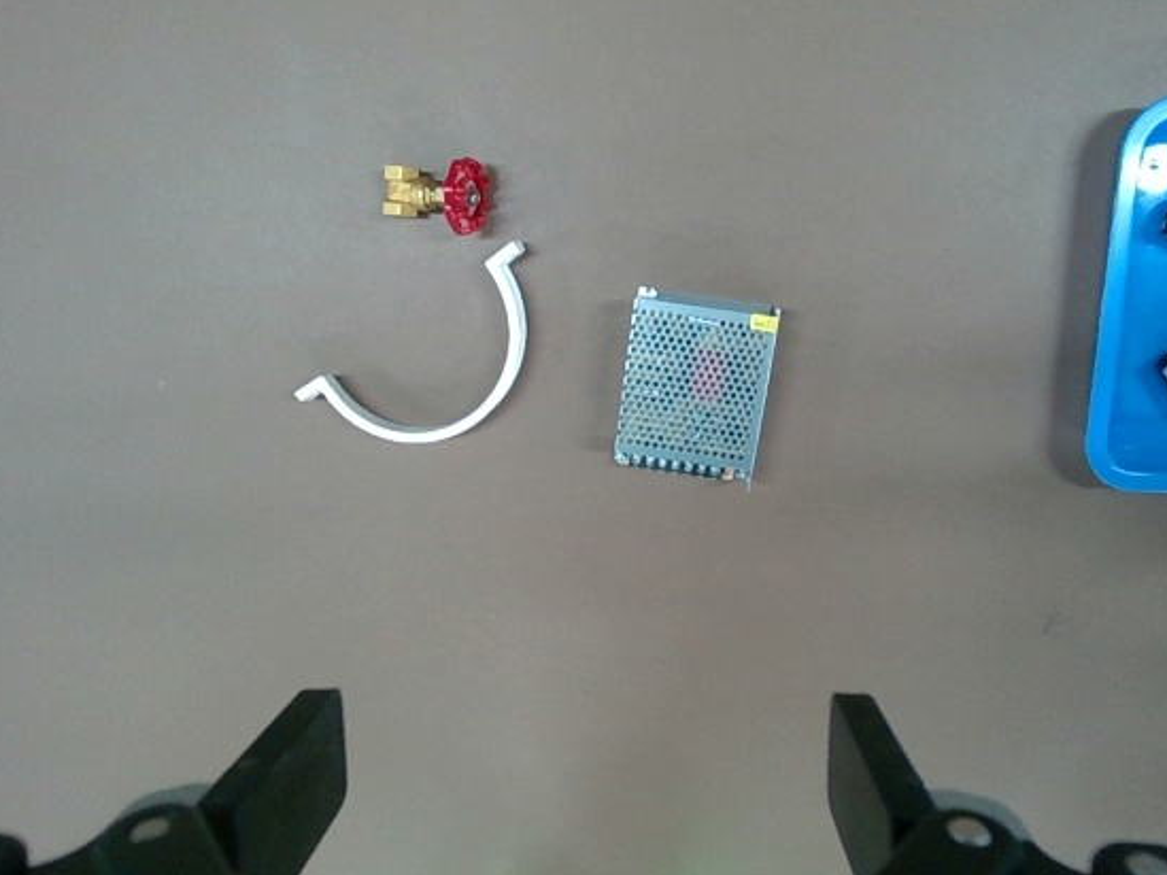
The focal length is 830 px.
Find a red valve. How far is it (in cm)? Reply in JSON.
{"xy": [468, 183], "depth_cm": 55.1}
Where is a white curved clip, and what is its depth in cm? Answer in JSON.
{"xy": [326, 387], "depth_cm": 59.7}
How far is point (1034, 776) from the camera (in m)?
0.652
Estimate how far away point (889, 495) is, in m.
0.614
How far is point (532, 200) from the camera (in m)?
0.586
